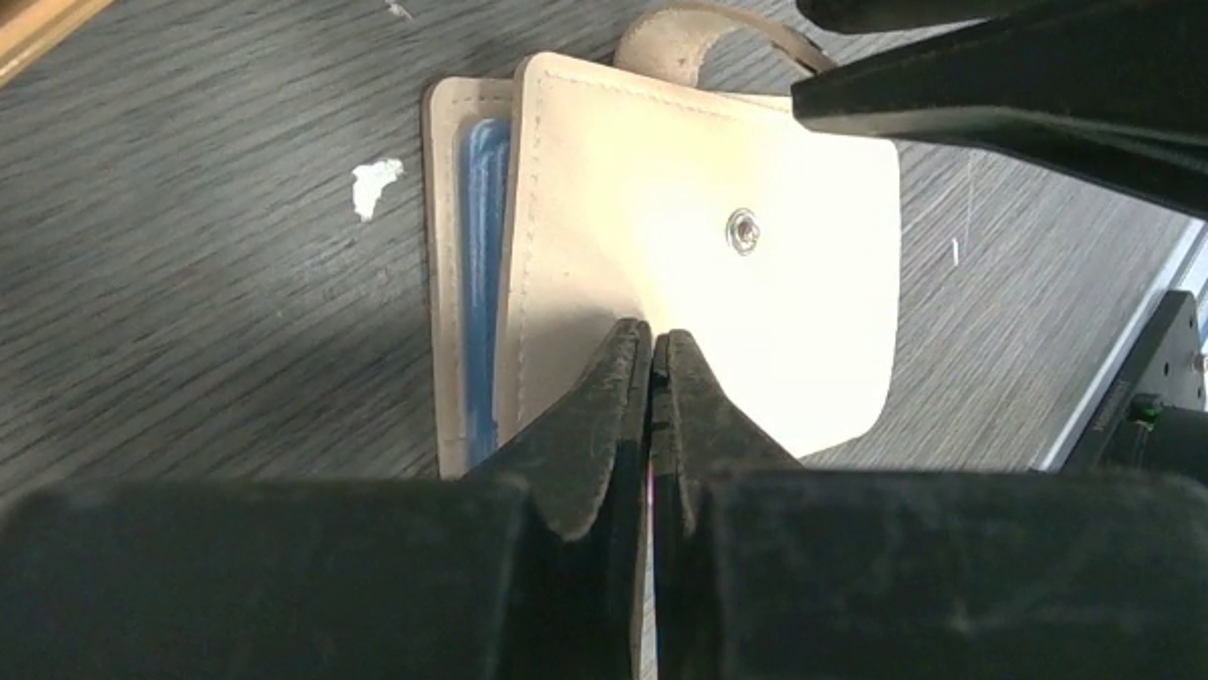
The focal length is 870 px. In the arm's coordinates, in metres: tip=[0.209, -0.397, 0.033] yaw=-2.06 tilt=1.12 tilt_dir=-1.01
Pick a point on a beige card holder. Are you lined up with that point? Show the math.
Beige card holder: at (700, 214)
Where the gripper would land if it went straight down: (582, 337)
Error right in the picture ≈ 0.016 m
Error up in the picture ≈ 0.023 m
Picture right, in the arm's axes = (cos(yaw), sin(yaw)) = (cos(-2.06), sin(-2.06)) = (-0.470, -0.883)
Picture up, in the arm's axes = (-sin(yaw), cos(yaw)) = (0.883, -0.470)
Move = error right · picture right + error up · picture up = 0.016 · (-0.470, -0.883) + 0.023 · (0.883, -0.470) = (0.013, -0.025) m
New position = tip + move = (0.209, -0.397) + (0.013, -0.025) = (0.222, -0.422) m
Length of the move = √(0.013² + (-0.025)²) = 0.028 m
Lined up (within 0.02 m)? 0.028 ≥ 0.02, so no
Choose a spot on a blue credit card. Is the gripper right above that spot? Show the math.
Blue credit card: at (487, 152)
Where the gripper would land if it went straight down: (582, 337)
Error right in the picture ≈ -0.025 m
Error up in the picture ≈ 0.032 m
Picture right, in the arm's axes = (cos(yaw), sin(yaw)) = (cos(-2.06), sin(-2.06)) = (-0.470, -0.883)
Picture up, in the arm's axes = (-sin(yaw), cos(yaw)) = (0.883, -0.470)
Move = error right · picture right + error up · picture up = -0.025 · (-0.470, -0.883) + 0.032 · (0.883, -0.470) = (0.040, 0.007) m
New position = tip + move = (0.209, -0.397) + (0.040, 0.007) = (0.249, -0.390) m
Length of the move = √(0.040² + 0.007²) = 0.041 m
Lined up (within 0.02 m)? 0.041 ≥ 0.02, so no
